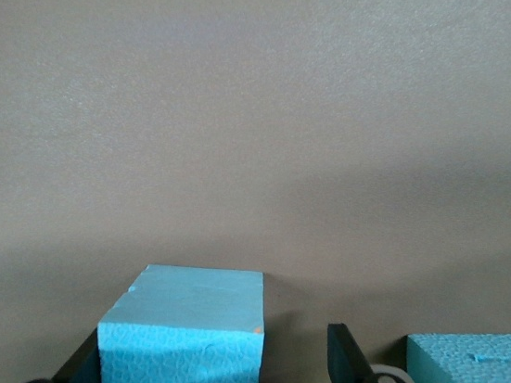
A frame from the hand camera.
Which direction and how far sideways to align the fingertips with the cyan block at 185,347 (cm)? Just the number. Count right as positive.
-1
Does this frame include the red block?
No.
